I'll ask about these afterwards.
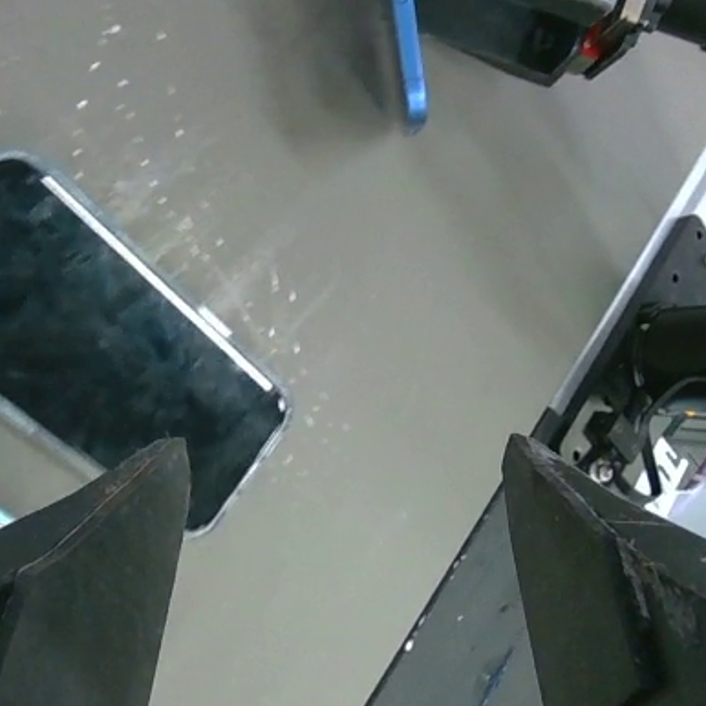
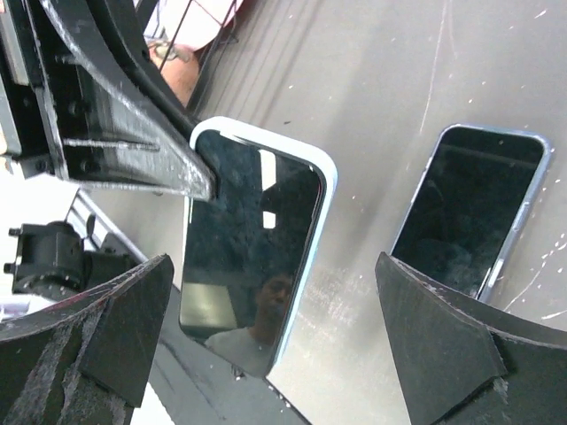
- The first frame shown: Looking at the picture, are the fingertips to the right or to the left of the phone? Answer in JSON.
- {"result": "right"}
